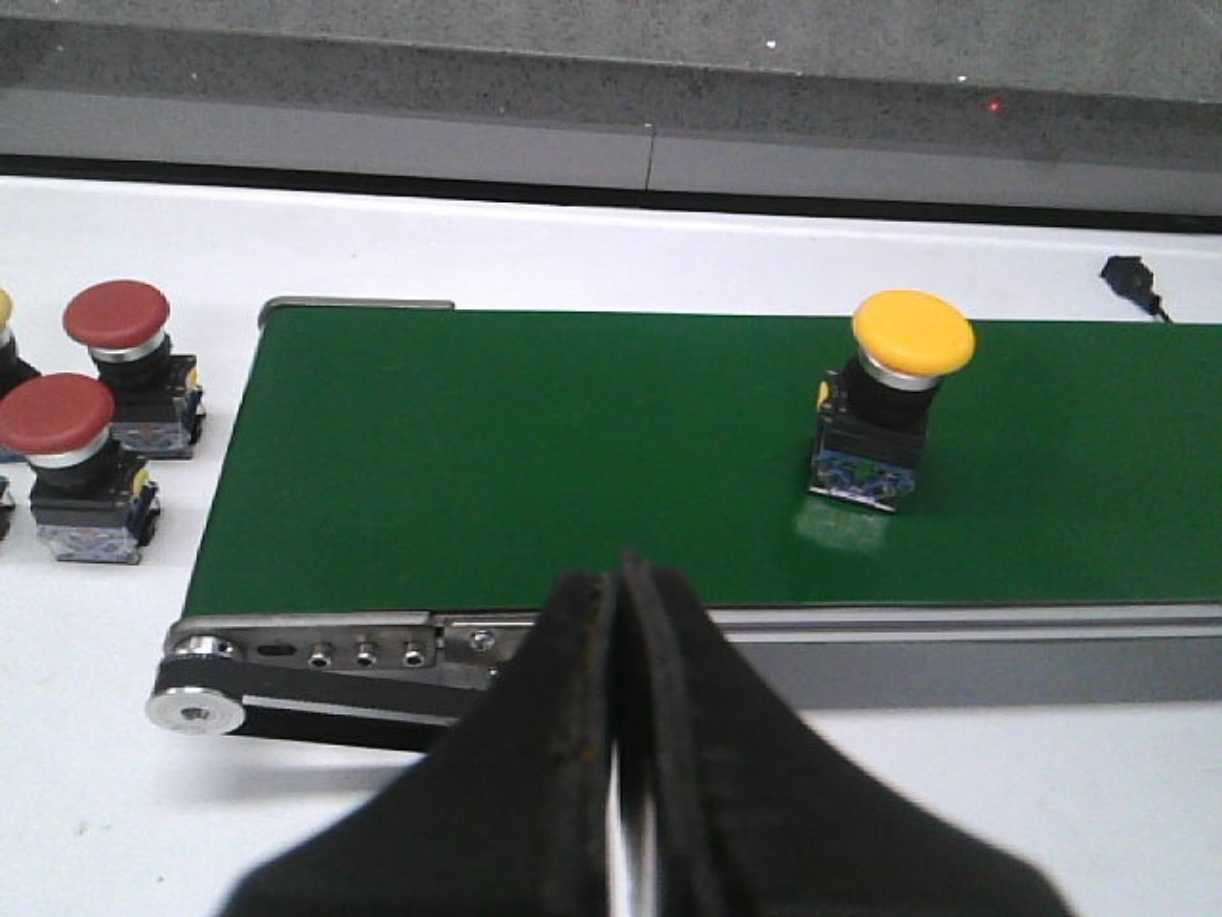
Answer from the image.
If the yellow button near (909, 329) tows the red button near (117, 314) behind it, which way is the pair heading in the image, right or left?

right

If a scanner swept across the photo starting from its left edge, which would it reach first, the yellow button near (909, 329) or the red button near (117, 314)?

the red button

